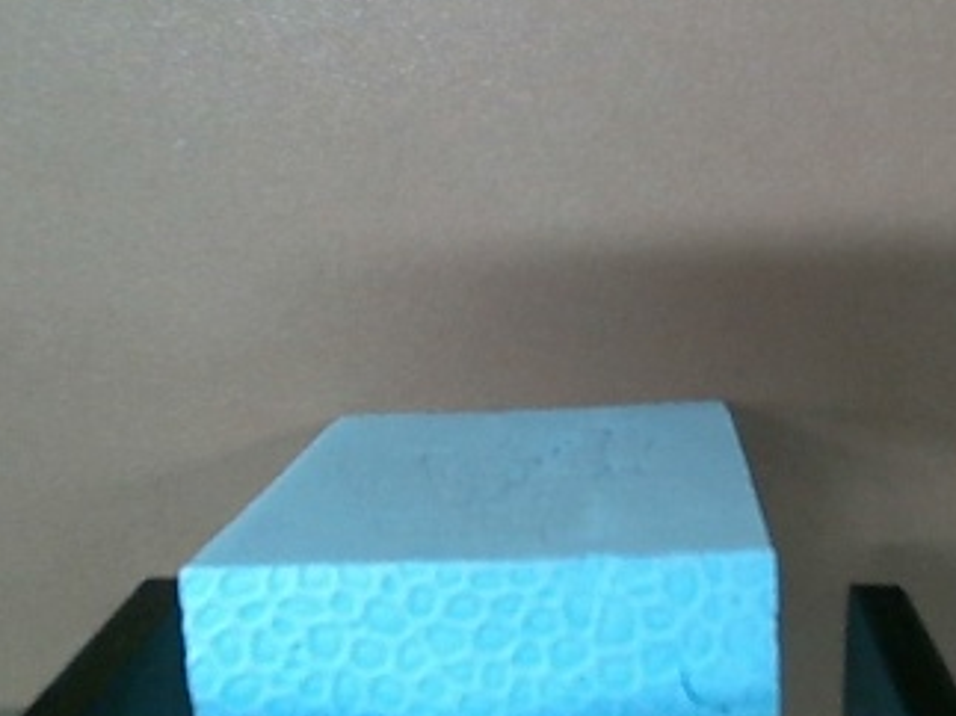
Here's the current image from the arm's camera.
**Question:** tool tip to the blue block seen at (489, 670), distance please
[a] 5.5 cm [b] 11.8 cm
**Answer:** a

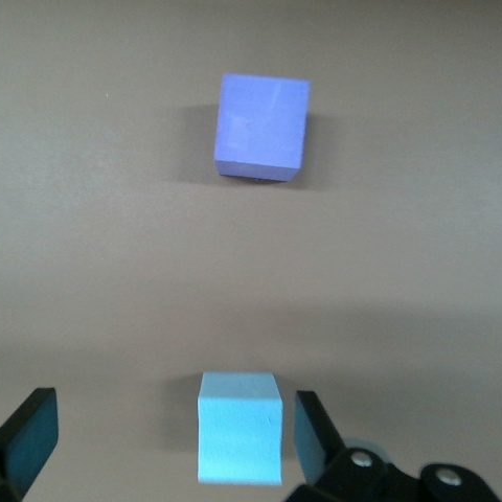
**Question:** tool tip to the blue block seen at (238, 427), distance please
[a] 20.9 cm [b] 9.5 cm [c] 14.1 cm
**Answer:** c

